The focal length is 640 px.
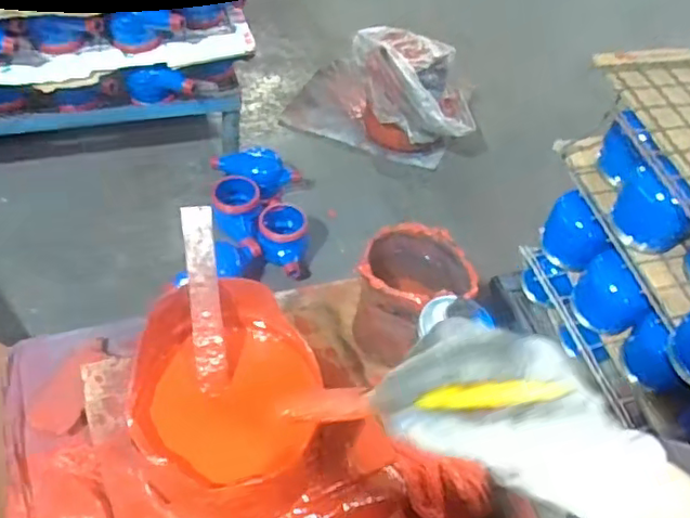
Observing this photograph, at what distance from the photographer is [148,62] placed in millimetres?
1064

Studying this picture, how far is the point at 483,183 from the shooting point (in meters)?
1.367

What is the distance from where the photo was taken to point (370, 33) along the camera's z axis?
123.5cm

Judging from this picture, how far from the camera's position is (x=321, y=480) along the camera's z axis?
0.598 meters

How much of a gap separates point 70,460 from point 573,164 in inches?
25.57

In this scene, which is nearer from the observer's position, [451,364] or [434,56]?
[451,364]

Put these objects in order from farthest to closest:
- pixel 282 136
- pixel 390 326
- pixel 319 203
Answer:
pixel 282 136 → pixel 319 203 → pixel 390 326

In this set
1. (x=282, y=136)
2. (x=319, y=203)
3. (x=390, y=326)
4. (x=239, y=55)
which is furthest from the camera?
(x=282, y=136)

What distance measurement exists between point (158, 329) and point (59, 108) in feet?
2.213

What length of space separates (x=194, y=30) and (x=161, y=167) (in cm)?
24.9

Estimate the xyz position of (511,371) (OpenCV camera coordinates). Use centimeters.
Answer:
(8.8, 5.9, 33.8)

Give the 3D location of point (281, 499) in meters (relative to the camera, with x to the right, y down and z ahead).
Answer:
(-0.056, 0.211, 0.563)

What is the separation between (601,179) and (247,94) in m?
0.854

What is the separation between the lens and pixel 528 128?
1335 millimetres

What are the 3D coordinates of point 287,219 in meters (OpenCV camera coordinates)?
(-0.096, -0.066, 1.078)

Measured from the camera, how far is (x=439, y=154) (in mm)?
1345

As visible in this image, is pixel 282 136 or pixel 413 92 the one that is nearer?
pixel 413 92

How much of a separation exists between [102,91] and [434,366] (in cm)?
91.8

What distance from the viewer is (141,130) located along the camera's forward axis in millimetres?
1154

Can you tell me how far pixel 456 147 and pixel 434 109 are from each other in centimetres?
22.8

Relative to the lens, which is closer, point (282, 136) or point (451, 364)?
point (451, 364)

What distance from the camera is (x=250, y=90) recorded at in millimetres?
1421

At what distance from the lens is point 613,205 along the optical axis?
747mm
